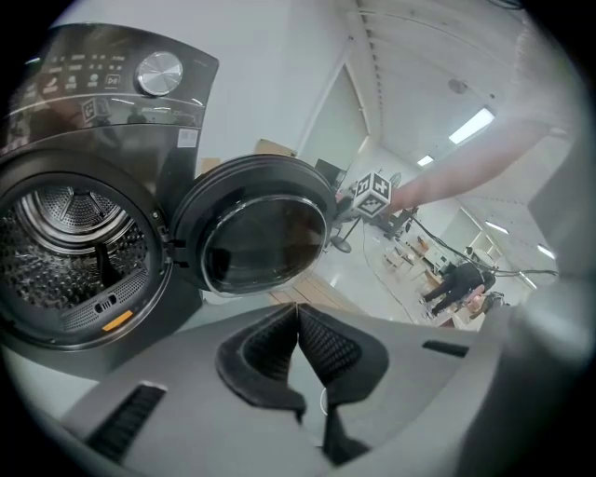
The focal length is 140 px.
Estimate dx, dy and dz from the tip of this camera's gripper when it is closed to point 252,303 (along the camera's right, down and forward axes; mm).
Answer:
(-260, 341, 644)

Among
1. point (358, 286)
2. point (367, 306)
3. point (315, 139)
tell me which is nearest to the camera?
point (367, 306)

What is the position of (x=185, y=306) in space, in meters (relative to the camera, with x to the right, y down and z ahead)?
(-0.456, 0.296, 0.457)

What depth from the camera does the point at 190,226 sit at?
23.5 centimetres

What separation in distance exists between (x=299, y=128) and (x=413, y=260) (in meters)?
2.818

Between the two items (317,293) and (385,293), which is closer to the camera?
(317,293)

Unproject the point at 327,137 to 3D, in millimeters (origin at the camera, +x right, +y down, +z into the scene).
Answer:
(559, -1768, 2196)

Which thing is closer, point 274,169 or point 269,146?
point 274,169

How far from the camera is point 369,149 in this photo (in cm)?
458.7

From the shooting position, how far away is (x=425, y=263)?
3322 millimetres

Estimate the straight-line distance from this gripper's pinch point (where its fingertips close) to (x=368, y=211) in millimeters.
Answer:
295

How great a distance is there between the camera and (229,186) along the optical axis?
234mm

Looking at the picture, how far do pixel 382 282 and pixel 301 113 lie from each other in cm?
260.7

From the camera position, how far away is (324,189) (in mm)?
353

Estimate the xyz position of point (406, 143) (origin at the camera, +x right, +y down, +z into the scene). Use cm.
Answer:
(357.6, -298.2, 337.8)

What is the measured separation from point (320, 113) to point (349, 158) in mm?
2743

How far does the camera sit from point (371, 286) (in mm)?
1830

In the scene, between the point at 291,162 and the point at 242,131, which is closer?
the point at 291,162

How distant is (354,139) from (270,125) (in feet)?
10.685

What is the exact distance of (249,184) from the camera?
0.824 feet

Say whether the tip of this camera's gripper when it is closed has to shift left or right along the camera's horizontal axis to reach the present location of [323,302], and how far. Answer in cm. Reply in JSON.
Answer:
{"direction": "right", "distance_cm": 22.0}

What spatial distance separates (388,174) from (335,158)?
3.025 meters

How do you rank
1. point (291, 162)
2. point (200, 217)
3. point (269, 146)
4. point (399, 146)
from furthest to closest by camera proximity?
point (399, 146) → point (269, 146) → point (291, 162) → point (200, 217)

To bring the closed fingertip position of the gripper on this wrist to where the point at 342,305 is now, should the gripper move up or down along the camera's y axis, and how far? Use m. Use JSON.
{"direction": "down", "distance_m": 0.607}

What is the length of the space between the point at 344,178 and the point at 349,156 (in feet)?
7.676

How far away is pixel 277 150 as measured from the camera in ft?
4.432

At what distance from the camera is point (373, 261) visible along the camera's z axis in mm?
2469
